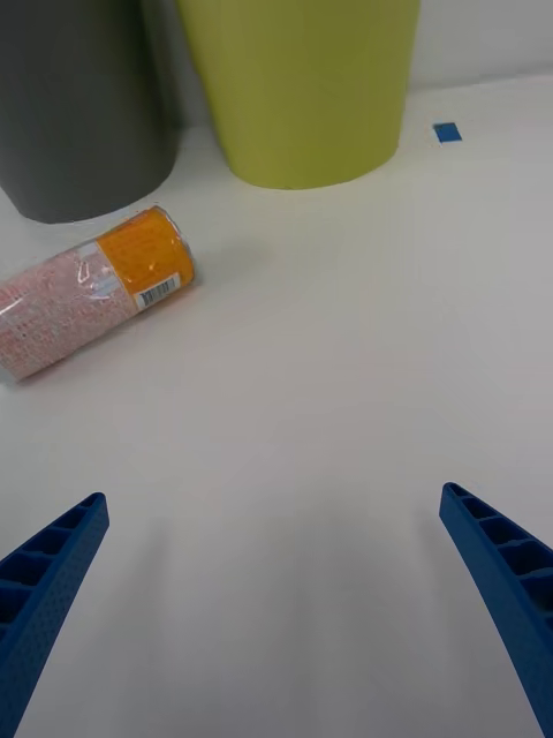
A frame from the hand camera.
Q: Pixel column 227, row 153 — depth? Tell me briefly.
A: Pixel column 227, row 153 sits about 392 mm away.
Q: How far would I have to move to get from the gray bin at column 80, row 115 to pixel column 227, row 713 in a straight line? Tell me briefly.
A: Around 376 mm.
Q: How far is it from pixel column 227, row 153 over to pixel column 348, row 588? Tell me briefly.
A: About 357 mm, straight-line.
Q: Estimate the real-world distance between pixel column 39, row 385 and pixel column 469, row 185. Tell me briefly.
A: Somewhere around 330 mm.
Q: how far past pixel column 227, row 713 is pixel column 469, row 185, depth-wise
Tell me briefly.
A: It's 186 mm farther away.
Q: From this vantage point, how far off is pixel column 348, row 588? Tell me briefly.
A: Around 172 mm.
